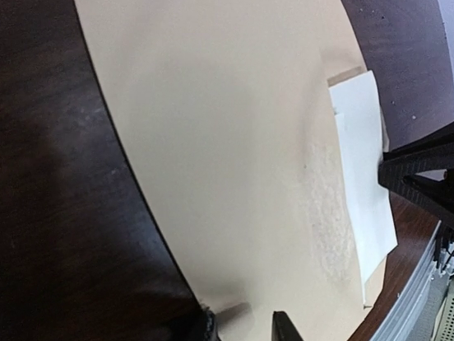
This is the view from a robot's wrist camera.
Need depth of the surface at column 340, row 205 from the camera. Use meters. 0.136 m
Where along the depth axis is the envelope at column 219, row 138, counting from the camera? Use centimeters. 9.1 cm
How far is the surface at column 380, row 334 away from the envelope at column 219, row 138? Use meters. 0.264 m
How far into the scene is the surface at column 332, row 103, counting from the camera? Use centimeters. 12.8 cm
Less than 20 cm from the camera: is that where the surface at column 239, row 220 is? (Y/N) Y
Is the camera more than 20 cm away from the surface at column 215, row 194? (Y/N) N
